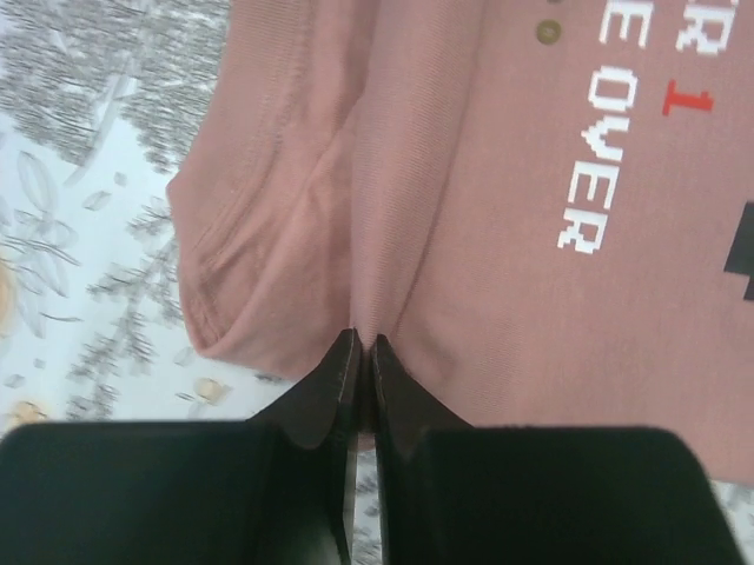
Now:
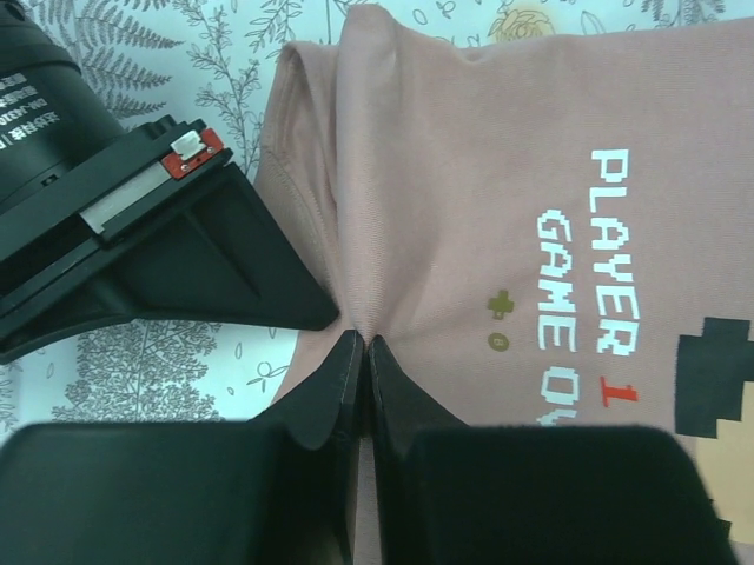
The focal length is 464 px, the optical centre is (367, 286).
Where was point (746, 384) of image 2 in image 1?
out of view
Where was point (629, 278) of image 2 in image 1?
out of view
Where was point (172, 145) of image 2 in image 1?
moved
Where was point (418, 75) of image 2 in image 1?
out of view
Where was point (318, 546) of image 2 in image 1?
on the gripper
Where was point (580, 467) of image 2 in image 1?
on the gripper
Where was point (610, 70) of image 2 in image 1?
out of view
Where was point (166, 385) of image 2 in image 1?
[194, 16]
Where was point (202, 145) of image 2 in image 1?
moved
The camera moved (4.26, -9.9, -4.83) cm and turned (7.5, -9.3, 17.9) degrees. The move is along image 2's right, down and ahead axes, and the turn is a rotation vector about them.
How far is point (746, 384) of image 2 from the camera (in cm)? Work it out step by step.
In image 1: out of view, so can't triangulate
Estimated depth ≈ 15.6 cm
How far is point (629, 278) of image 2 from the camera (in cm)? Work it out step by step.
In image 1: out of view, so can't triangulate
Estimated depth ≈ 16.9 cm
